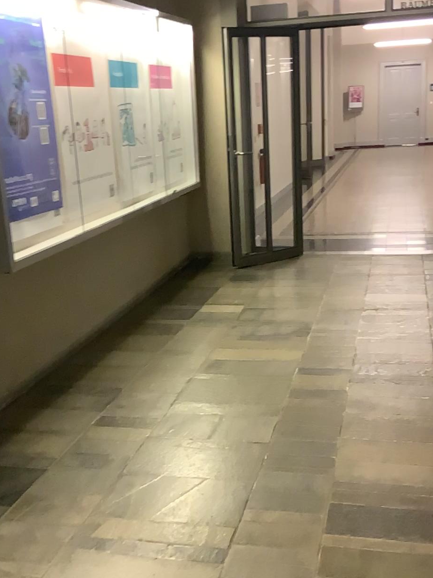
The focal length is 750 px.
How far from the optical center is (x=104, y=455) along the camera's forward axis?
11.0ft

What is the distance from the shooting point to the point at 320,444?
335 centimetres

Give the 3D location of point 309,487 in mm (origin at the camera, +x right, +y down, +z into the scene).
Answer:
(369, 787, 2978)

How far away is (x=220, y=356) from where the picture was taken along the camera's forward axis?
180 inches

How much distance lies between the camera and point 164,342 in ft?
16.1

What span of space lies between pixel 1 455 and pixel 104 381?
966mm

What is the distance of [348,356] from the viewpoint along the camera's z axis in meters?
4.49

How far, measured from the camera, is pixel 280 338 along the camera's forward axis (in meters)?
4.86

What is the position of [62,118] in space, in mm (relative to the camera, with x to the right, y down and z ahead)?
(-931, -1021, 4529)

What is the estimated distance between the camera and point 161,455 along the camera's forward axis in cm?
333

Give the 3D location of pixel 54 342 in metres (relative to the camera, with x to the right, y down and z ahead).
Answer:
(-0.98, 0.32, 4.56)

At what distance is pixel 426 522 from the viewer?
2.69 m

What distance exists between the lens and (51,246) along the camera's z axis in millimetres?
4162

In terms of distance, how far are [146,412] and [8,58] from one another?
1951mm
